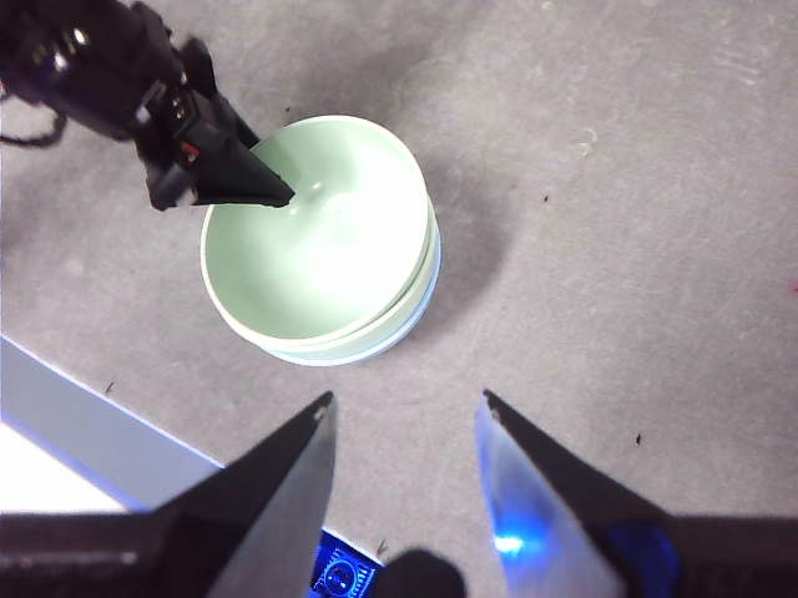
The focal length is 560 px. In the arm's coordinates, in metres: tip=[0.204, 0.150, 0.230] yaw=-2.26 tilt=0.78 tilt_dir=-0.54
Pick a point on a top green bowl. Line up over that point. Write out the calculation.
Top green bowl: at (301, 273)
Where the gripper would land: (457, 484)
Error right in the picture: about -0.098 m
Error up in the picture: about 0.128 m
Picture right, in the arm's axes = (cos(yaw), sin(yaw)) = (cos(-2.26), sin(-2.26)) = (-0.636, -0.772)
Picture up, in the arm's axes = (-sin(yaw), cos(yaw)) = (0.772, -0.636)
Move = error right * picture right + error up * picture up = -0.098 * (-0.636, -0.772) + 0.128 * (0.772, -0.636) = (0.161, -0.006) m
Target = tip + move = (0.204, 0.150) + (0.161, -0.006) = (0.365, 0.144) m
Distance to move = sqrt(0.161^2 + (-0.006)^2) = 0.161 m
Lined up already (within 0.02 m)? 0.161 >= 0.02, so no
